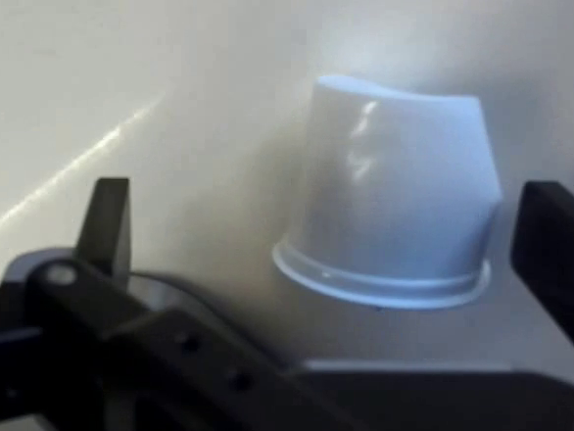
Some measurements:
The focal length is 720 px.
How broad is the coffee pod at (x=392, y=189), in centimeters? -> 4.5
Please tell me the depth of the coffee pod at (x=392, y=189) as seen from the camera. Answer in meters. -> 0.164
